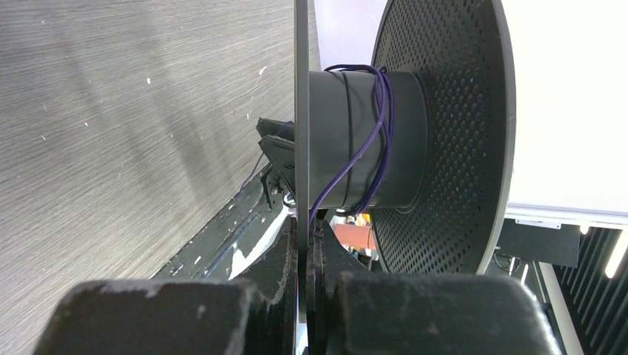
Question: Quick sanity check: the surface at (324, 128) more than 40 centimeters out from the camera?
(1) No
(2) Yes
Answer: 1

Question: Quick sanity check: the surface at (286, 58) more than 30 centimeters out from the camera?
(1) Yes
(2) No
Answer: 1

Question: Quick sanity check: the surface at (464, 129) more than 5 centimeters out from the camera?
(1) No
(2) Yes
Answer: 2

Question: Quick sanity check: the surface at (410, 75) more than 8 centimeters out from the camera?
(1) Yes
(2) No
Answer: 1

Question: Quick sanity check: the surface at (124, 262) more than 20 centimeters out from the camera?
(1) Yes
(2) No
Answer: 1

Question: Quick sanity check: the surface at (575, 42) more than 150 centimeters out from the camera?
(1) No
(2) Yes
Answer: 1

